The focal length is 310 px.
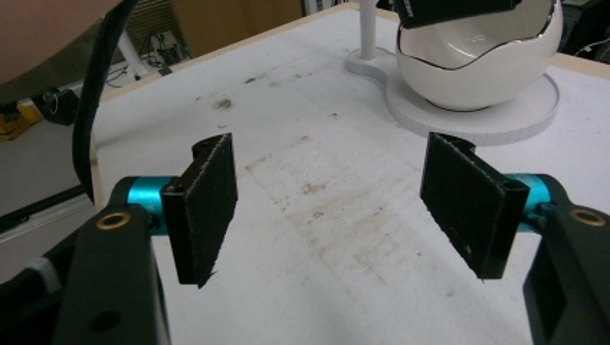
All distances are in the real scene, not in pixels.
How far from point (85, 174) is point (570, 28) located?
1.580 metres

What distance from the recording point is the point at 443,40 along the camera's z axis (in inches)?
13.28

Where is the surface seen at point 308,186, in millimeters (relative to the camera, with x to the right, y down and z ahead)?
(3, 13, 285)

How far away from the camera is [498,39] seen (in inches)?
12.31

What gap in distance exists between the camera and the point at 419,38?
1.059 ft

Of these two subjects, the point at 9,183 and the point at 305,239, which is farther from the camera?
the point at 9,183

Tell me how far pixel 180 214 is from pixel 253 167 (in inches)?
9.55

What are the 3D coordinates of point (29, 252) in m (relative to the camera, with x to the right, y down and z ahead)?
(-1.031, 0.301, 1.162)

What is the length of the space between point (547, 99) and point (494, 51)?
11.3 centimetres

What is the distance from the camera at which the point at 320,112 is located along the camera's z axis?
36.8cm

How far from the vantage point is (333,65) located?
45.5 centimetres

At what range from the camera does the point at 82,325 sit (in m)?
0.047

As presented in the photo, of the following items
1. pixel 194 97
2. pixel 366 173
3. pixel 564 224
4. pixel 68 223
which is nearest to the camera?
pixel 564 224

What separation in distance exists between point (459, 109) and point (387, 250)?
0.167 meters

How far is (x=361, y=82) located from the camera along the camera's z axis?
0.405 m

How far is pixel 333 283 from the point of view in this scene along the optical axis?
213 mm

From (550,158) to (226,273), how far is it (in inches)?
11.06

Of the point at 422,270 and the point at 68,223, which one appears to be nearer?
the point at 422,270

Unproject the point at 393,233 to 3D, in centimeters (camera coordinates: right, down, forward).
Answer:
(6.6, 4.6, 23.4)

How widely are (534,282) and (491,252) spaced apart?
11 mm

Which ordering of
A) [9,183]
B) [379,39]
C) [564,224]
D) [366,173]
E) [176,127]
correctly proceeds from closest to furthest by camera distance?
[564,224], [366,173], [176,127], [379,39], [9,183]

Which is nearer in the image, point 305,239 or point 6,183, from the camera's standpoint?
point 305,239

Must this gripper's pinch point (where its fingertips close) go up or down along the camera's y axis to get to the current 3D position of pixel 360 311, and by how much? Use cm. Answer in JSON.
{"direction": "down", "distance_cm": 8.2}

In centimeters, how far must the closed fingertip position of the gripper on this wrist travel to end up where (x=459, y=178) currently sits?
4.2

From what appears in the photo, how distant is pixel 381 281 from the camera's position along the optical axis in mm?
209

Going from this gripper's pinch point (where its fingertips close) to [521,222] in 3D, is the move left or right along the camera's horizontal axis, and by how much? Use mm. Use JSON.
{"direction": "right", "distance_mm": 47}

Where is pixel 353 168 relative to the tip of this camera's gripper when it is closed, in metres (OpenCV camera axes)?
(0.036, -0.009, 0.179)
